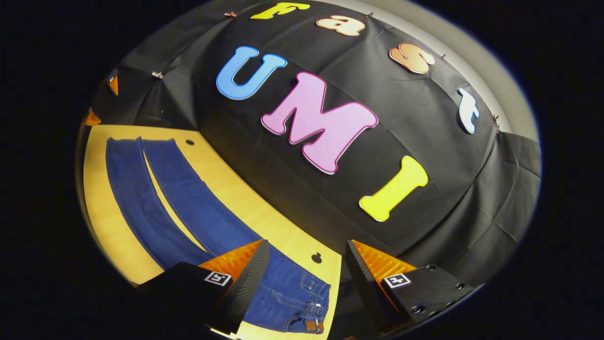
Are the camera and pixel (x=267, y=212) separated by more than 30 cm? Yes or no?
yes

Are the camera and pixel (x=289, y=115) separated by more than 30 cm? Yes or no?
yes

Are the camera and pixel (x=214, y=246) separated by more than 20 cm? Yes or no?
yes

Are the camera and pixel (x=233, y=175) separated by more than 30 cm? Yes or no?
yes

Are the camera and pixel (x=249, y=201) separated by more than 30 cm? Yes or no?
yes

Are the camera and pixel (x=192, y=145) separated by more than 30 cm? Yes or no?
yes

